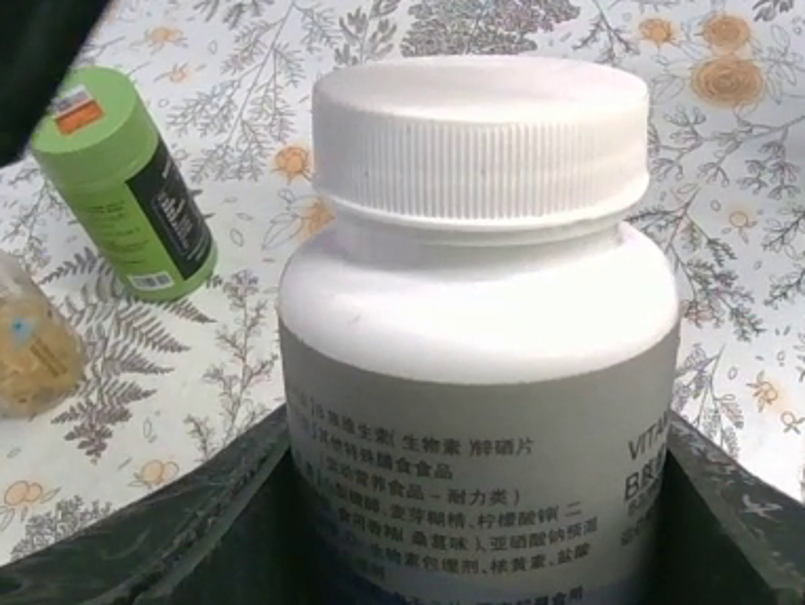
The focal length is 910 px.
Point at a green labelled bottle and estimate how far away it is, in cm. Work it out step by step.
Pixel: (97, 148)
Opposite edges: (78, 216), (170, 156)
Span in the image = √((170 - 78)² + (216 - 156)²) = 110 px
Physical span ≈ 4.6 cm
Depth = focal length · physical span / span in the image = 910 · 4.6 / 110 = 38.1 cm
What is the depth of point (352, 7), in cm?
55.6
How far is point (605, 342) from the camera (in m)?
0.10
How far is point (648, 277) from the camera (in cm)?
10.4
